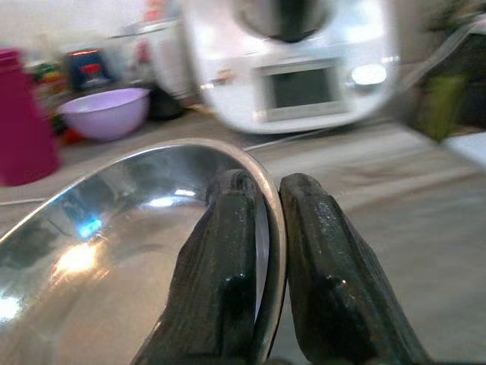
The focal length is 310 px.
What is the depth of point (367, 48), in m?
0.413
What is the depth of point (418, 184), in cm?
32.5
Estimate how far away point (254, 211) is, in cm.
7.7
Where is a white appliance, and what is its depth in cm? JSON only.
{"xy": [266, 84], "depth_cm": 41.7}
